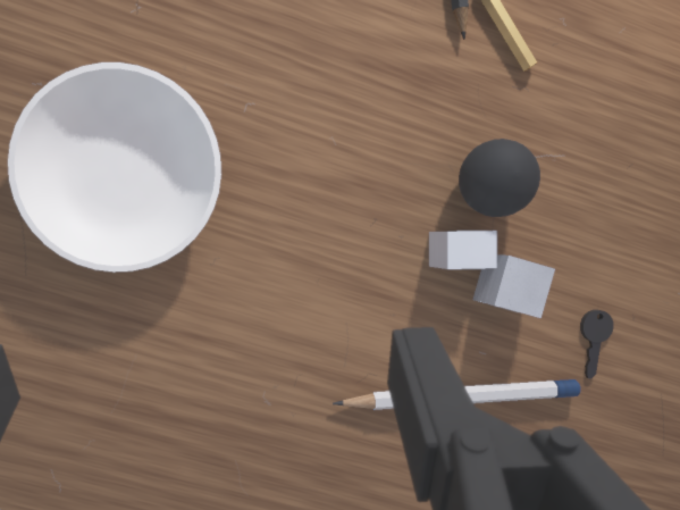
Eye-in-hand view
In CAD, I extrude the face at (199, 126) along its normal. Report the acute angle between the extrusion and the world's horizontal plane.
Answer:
roughly 32°
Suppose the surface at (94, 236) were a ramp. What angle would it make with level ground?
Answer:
roughly 37°
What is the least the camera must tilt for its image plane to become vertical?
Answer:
roughly 78°
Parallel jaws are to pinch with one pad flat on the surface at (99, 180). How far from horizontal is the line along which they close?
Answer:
roughly 90°
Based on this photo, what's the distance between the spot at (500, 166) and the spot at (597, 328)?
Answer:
roughly 13 cm
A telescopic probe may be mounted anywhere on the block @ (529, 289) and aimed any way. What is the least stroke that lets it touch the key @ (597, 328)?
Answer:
roughly 4 cm
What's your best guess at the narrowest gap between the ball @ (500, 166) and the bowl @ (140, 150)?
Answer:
roughly 13 cm
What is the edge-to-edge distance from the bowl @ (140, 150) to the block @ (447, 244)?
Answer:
roughly 12 cm
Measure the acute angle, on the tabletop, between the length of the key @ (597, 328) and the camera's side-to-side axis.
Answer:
roughly 73°
